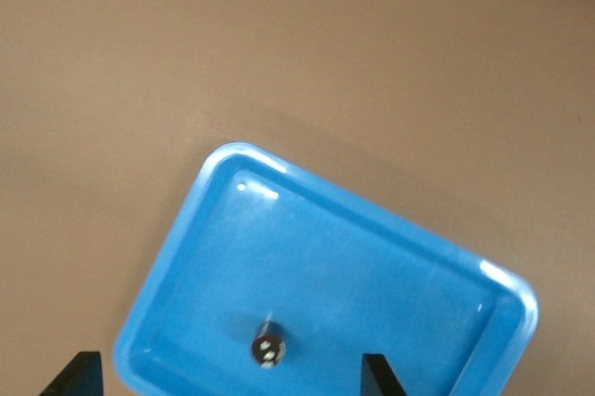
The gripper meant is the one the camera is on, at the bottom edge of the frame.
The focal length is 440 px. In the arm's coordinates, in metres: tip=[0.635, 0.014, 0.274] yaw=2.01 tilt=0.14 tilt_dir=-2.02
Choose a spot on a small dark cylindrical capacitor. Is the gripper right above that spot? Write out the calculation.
Small dark cylindrical capacitor: at (269, 345)
Going straight down, the gripper lands at: (275, 280)
Gap right in the image: about -0.004 m
Gap up in the image: about -0.052 m
Image right, in the arm's axes = (cos(yaw), sin(yaw)) = (cos(2.01), sin(2.01)) = (-0.425, 0.905)
Image up, in the arm's axes = (-sin(yaw), cos(yaw)) = (-0.905, -0.425)
Move = gap right * image right + gap up * image up = -0.004 * (-0.425, 0.905) + (-0.052) * (-0.905, -0.425) = (0.049, 0.018) m
Goal = tip + move = (0.635, 0.014) + (0.049, 0.018) = (0.684, 0.032) m
Distance to move = sqrt(0.049^2 + 0.018^2) = 0.052 m
Lined up (within 0.02 m)? 0.052 >= 0.02, so no
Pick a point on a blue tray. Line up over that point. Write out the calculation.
Blue tray: at (269, 241)
Going straight down, the gripper lands at: (275, 280)
Gap right in the image: about -0.005 m
Gap up in the image: about 0.039 m
Image right, in the arm's axes = (cos(yaw), sin(yaw)) = (cos(2.01), sin(2.01)) = (-0.425, 0.905)
Image up, in the arm's axes = (-sin(yaw), cos(yaw)) = (-0.905, -0.425)
Move = gap right * image right + gap up * image up = -0.005 * (-0.425, 0.905) + 0.039 * (-0.905, -0.425) = (-0.033, -0.021) m
Goal = tip + move = (0.635, 0.014) + (-0.033, -0.021) = (0.602, -0.007) m
Distance to move = sqrt((-0.033)^2 + (-0.021)^2) = 0.039 m
Lined up to begin with (within 0.02 m)? 0.039 >= 0.02, so no
